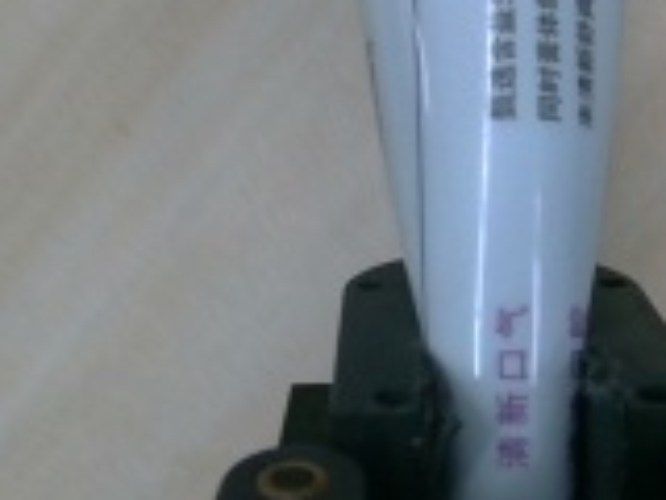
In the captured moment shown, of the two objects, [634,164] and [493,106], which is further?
[634,164]

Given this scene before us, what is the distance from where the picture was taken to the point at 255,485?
0.236 ft

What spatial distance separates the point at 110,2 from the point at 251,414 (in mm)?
74

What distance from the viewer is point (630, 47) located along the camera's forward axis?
139 mm

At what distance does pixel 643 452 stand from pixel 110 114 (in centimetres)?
11.2

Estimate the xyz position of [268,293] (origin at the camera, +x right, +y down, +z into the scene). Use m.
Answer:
(-0.010, 0.007, 0.150)

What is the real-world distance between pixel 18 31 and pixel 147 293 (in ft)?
0.167

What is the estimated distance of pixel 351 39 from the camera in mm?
149

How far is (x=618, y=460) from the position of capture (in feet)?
0.247

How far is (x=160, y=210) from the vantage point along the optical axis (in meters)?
0.155

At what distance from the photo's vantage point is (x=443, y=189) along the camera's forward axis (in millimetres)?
82

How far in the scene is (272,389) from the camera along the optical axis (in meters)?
0.149

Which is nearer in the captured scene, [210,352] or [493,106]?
[493,106]

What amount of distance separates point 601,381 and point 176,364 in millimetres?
89

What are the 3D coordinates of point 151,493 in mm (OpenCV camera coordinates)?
(-30, 41, 153)

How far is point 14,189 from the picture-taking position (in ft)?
0.527

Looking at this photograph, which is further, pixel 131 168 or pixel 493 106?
pixel 131 168

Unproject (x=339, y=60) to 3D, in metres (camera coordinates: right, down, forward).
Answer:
(0.001, -0.031, 0.149)

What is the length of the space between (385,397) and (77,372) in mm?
90

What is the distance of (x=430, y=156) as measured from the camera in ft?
0.271
